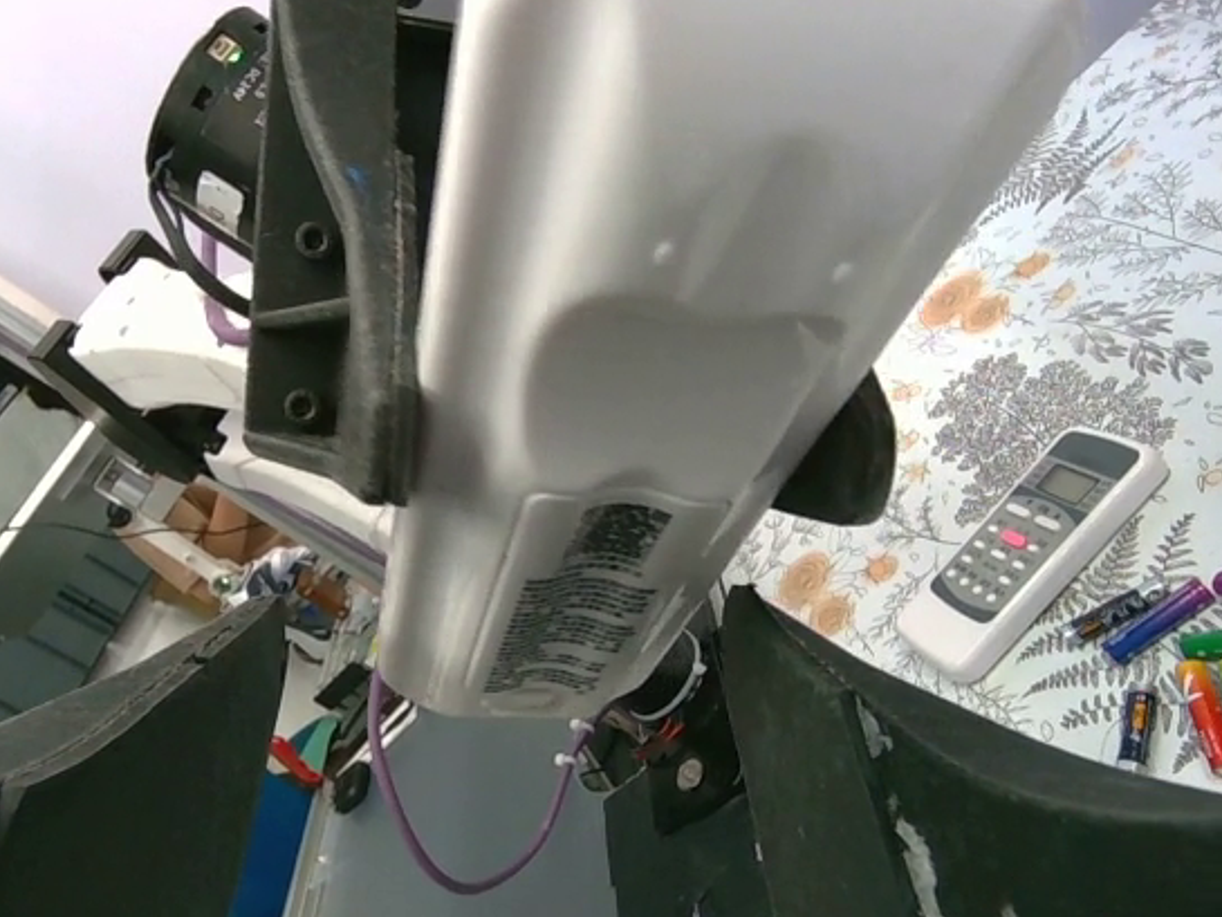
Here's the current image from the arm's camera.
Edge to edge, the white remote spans 5 centimetres.
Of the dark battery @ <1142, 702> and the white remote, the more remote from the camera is the white remote.
